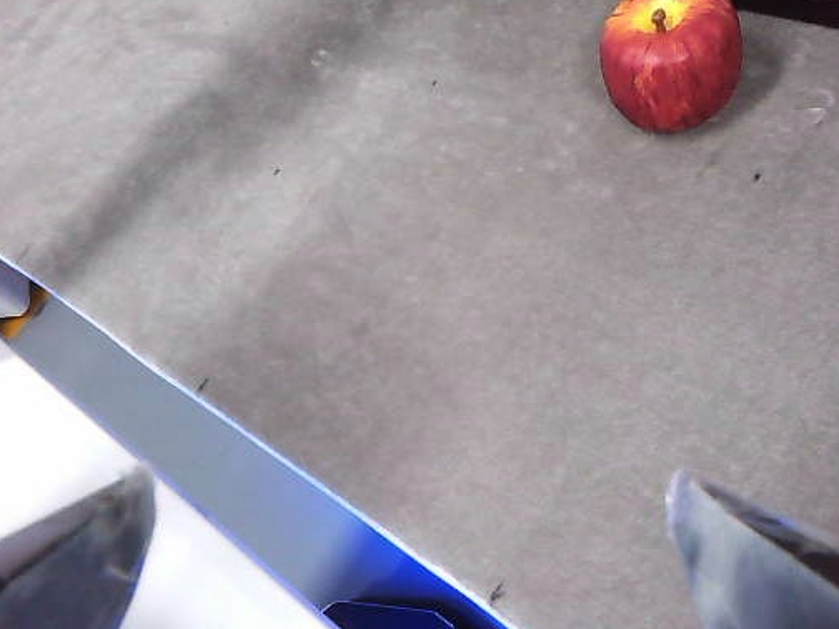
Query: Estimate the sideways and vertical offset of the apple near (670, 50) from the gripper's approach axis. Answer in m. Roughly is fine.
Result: 0.12 metres to the right; 0.07 metres up
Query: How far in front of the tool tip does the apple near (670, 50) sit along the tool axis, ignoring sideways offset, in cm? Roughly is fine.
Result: 28 centimetres
